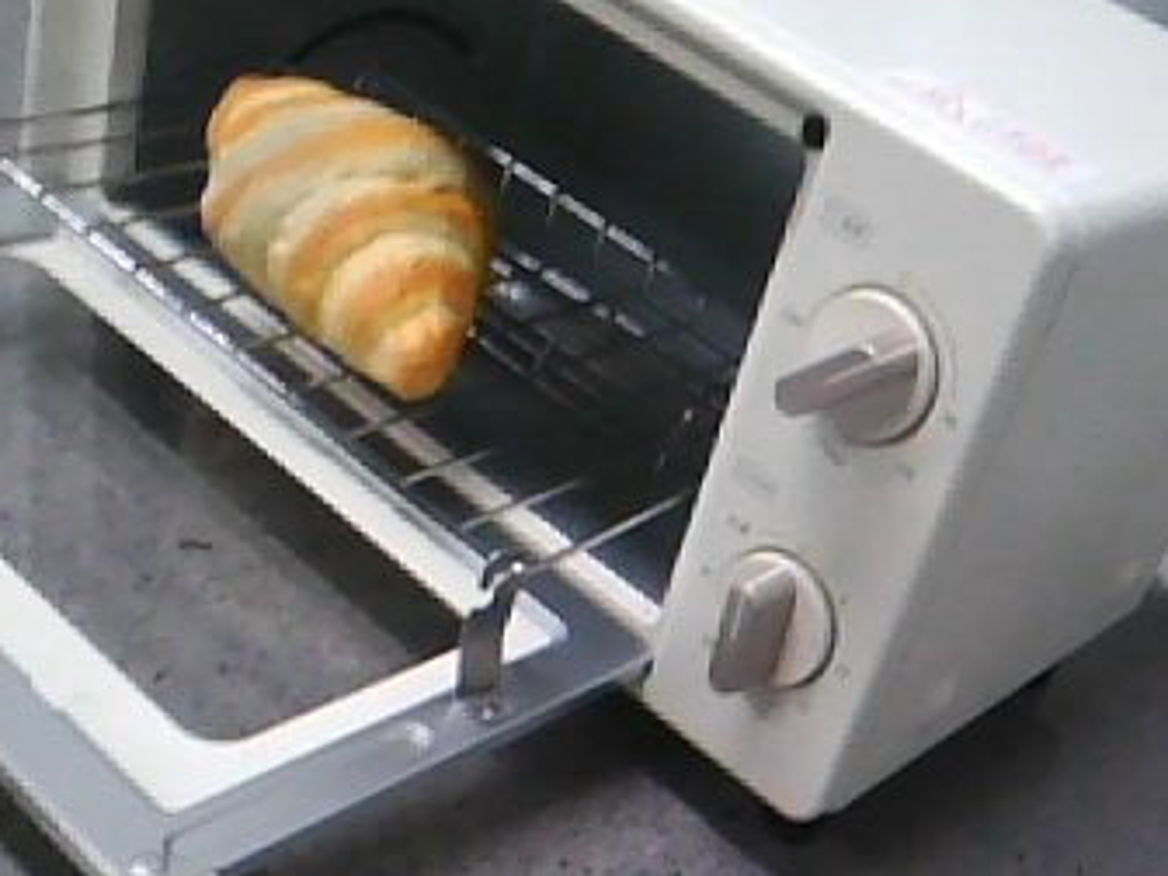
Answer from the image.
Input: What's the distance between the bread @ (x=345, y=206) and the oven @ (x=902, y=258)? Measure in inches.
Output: approx. 7.0in
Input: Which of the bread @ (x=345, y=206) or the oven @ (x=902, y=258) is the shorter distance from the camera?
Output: the oven
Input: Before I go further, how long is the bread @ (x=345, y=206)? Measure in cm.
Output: approx. 9.8cm
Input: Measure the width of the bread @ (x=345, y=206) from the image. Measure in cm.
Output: approx. 6.7cm
